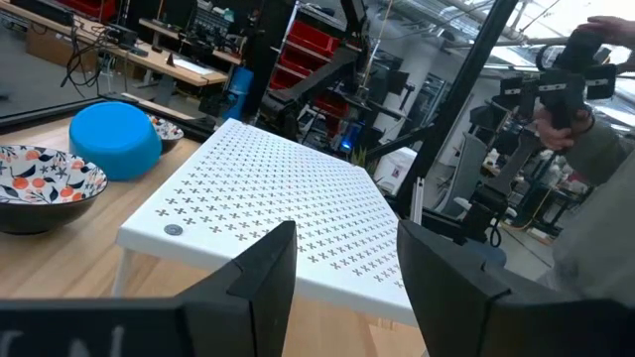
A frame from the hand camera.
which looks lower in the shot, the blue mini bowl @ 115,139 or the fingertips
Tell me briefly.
In the shot, the fingertips appear lower than the blue mini bowl @ 115,139.

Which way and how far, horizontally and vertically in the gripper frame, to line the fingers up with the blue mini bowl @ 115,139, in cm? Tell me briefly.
Move 28.9cm to the left and 3.8cm down.

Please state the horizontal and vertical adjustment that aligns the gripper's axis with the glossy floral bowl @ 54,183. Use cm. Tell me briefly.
Move the gripper 29.7cm to the left and 6.4cm down.

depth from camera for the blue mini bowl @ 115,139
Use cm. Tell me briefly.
Depth: 43.2cm.

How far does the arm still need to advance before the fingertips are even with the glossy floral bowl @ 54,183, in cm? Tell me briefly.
About 22.3cm along the axis.

